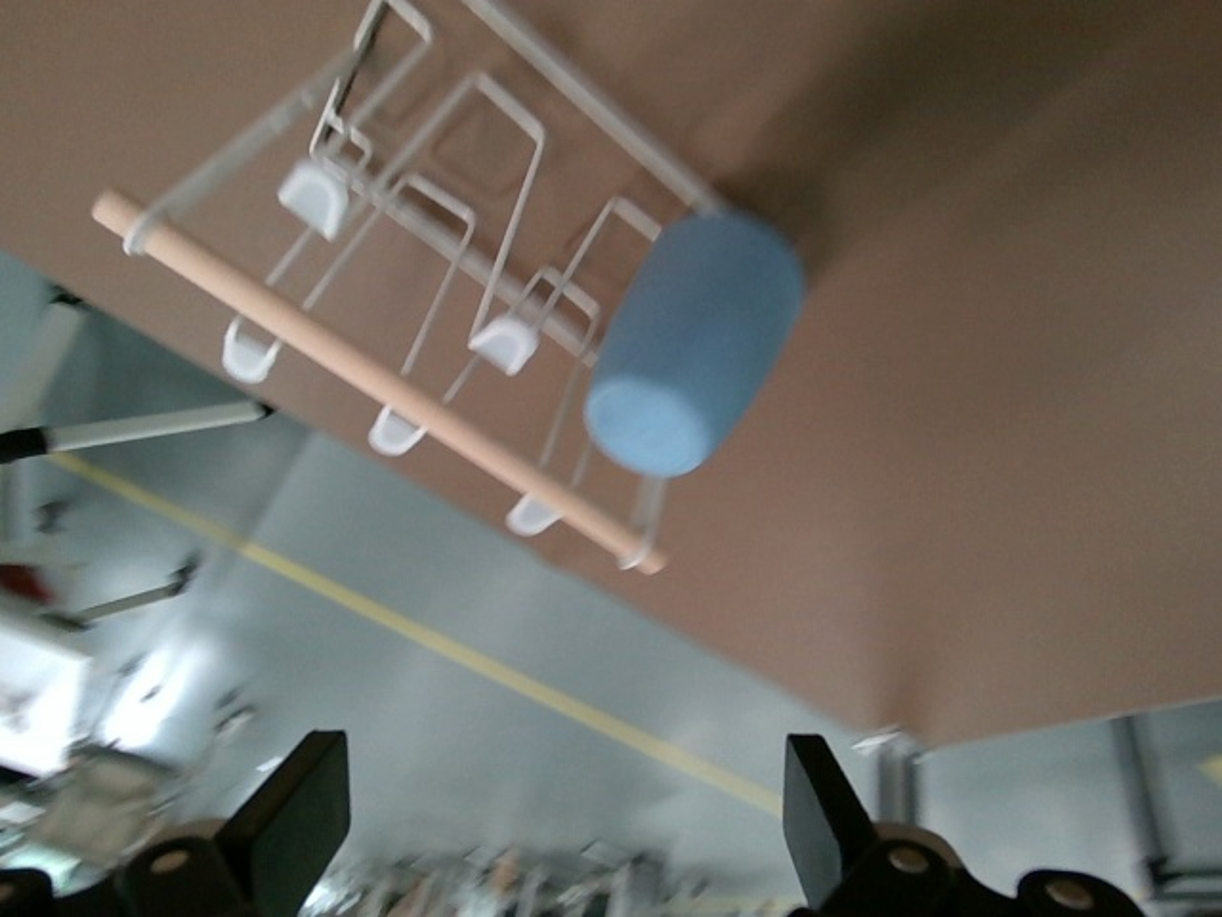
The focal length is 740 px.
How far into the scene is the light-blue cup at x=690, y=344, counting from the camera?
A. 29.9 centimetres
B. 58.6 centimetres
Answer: A
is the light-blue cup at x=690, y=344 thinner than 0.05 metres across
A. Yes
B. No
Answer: B
